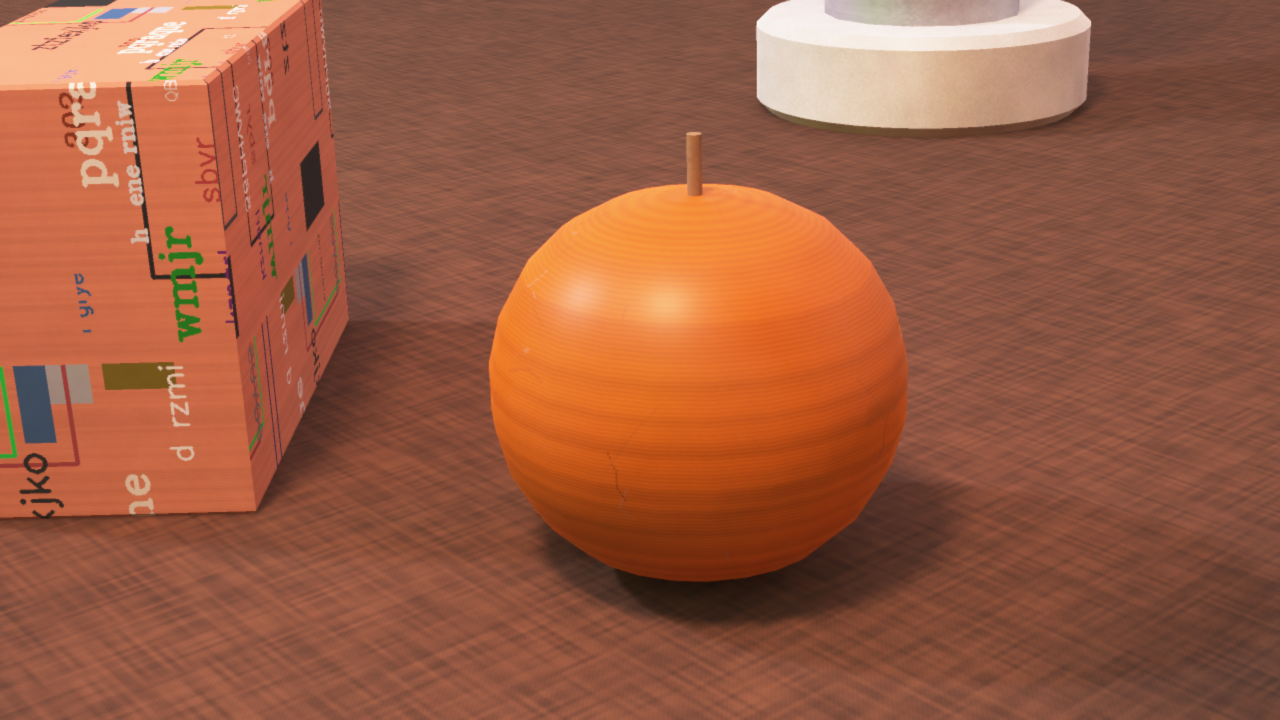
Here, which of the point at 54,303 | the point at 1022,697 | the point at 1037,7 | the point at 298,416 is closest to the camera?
the point at 1022,697

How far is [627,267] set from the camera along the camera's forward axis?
264 millimetres

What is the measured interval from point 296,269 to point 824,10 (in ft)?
1.089

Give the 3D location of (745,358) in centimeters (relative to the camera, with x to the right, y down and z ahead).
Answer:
(1.6, 0.0, 25.8)

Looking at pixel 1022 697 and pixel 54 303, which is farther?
pixel 54 303

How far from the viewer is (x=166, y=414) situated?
1.037 feet

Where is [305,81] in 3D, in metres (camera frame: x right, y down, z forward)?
(-0.074, -0.062, 0.381)

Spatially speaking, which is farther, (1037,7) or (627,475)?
(1037,7)

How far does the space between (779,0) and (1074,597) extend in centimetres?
66.4

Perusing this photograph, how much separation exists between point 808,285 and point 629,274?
0.028 m

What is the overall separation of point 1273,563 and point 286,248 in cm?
20.1

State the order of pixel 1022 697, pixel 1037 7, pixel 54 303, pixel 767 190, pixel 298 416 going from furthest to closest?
pixel 1037 7, pixel 767 190, pixel 298 416, pixel 54 303, pixel 1022 697

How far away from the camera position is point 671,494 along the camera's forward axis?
0.262 meters

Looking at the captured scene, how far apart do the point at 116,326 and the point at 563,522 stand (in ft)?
0.310

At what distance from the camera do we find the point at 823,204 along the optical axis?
0.521 metres

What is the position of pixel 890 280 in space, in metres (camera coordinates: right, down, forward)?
(0.066, -0.021, 0.448)

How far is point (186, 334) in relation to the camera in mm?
311

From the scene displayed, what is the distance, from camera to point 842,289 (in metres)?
0.269

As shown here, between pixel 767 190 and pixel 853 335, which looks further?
pixel 767 190

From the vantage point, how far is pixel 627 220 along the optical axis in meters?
0.274

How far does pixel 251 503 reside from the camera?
1.057ft

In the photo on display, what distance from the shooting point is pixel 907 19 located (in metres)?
0.609
